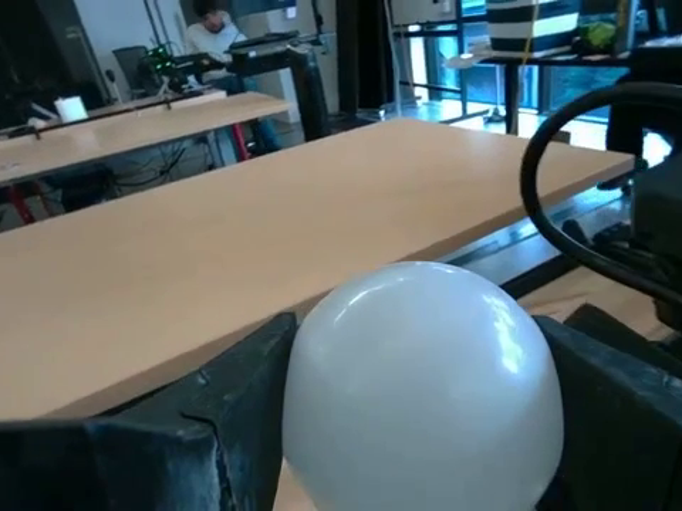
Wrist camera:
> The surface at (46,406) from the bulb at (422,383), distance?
Roughly 50.4 centimeters in a straight line.
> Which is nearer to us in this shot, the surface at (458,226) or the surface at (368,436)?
The surface at (368,436) is closer.
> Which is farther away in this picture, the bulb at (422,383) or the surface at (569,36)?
The surface at (569,36) is the more distant one.
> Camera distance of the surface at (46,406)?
Approximately 46.0 centimeters.
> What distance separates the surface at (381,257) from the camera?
It's about 60.8 centimeters away.
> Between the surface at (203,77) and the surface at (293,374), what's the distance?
Around 321.0 centimeters.
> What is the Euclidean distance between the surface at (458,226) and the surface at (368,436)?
Estimated: 60.7 centimeters.
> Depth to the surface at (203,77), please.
Maybe 295.9 centimeters.
